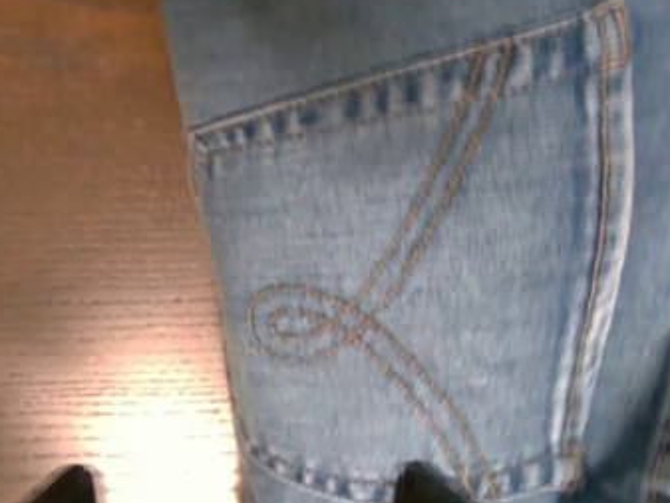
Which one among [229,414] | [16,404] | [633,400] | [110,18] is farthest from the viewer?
[633,400]

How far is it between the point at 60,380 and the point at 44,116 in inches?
3.73

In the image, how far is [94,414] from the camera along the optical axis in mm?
231

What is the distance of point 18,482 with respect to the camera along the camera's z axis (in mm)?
229

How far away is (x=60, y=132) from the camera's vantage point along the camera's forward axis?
0.205m

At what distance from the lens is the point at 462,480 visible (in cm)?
26.2

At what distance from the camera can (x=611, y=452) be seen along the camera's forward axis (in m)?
0.281

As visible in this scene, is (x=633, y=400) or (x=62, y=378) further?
(x=633, y=400)

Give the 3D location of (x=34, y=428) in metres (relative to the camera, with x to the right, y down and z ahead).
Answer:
(-0.112, 0.066, 0.226)

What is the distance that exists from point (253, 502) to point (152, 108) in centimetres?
15.8

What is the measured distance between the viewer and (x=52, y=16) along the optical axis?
7.71 inches

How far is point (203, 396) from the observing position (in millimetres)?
242

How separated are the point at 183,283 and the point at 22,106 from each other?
8.1cm

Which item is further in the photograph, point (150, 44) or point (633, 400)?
point (633, 400)

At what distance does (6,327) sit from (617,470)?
0.820 ft

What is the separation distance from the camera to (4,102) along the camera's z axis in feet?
0.648

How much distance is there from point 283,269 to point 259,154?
0.041 metres

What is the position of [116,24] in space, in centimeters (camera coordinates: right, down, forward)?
(-7.1, -7.3, 20.2)

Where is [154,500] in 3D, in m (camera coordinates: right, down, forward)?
(-0.072, 0.099, 0.246)

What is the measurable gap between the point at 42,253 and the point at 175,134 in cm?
6.2

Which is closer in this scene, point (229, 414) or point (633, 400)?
point (229, 414)

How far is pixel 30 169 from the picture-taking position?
204 mm

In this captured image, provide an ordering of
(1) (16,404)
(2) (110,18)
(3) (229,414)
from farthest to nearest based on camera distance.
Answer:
(3) (229,414)
(1) (16,404)
(2) (110,18)
